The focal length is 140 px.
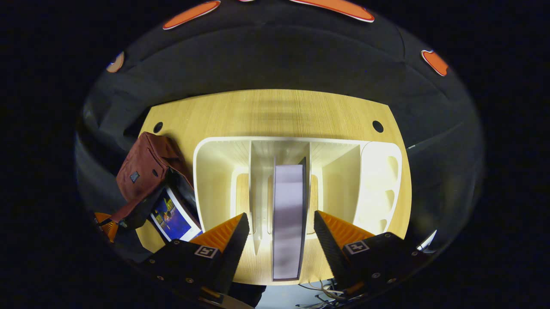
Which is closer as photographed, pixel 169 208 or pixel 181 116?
pixel 169 208

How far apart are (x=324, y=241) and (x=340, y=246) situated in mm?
36

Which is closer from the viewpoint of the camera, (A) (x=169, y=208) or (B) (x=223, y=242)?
(B) (x=223, y=242)

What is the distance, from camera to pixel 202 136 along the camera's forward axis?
385 millimetres

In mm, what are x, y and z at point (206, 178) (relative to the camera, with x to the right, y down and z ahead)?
(-129, 43, 231)

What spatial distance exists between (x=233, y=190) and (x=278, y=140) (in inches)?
9.08

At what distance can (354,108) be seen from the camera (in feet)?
1.347

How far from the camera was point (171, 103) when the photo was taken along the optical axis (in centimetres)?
43.3

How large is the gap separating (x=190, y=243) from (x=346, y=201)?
254 mm

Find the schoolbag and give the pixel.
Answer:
(145,171)

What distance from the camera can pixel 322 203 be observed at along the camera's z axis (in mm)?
329

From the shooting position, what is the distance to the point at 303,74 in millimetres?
312

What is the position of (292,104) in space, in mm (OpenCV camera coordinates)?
(54, -192, 407)

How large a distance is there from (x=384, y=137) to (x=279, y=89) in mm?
432

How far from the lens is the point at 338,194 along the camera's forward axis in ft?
0.854

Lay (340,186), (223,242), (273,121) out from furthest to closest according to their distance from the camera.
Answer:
(273,121), (340,186), (223,242)

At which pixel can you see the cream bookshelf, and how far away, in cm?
[215,171], 26.3 cm

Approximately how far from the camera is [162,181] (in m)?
0.259

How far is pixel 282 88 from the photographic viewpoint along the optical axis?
39.8 cm
